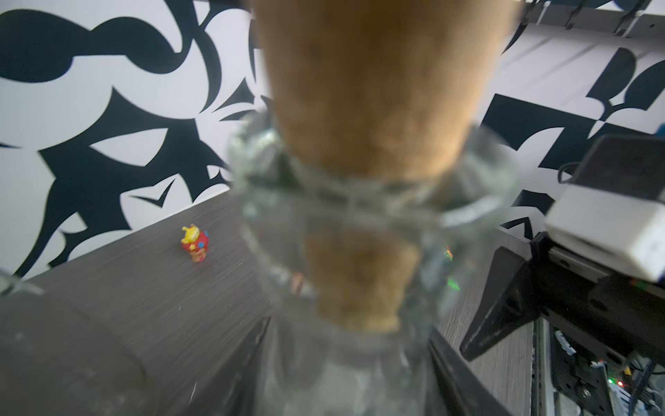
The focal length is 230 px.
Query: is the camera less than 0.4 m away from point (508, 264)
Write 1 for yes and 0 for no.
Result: 1
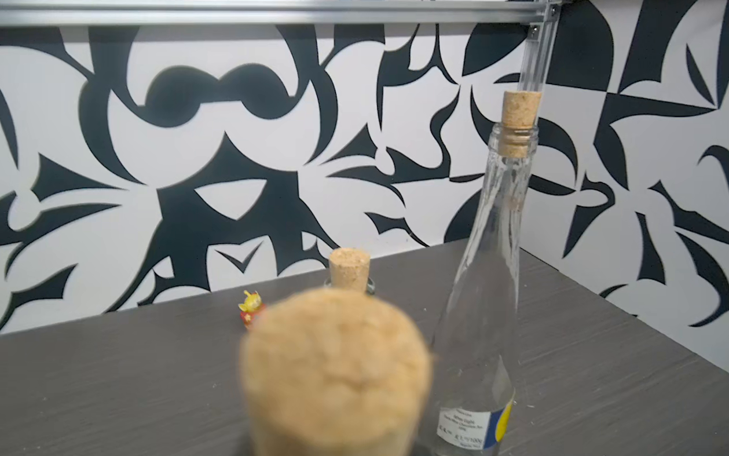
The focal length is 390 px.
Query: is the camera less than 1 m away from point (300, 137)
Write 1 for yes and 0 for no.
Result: 1
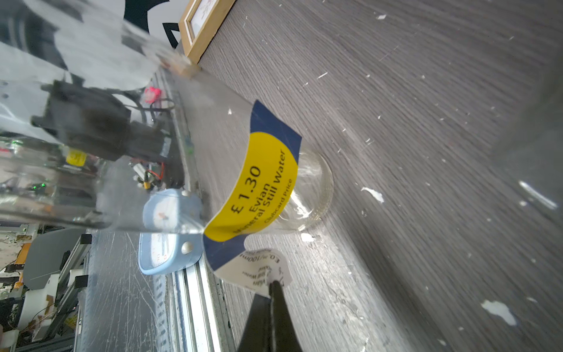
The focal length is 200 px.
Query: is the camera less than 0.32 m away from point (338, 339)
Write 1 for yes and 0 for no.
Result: 1
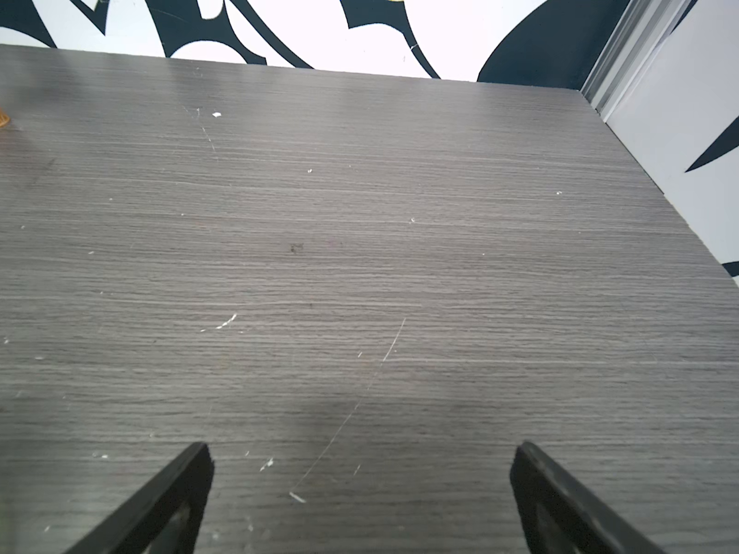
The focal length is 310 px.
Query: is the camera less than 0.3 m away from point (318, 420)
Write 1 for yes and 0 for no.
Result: 1
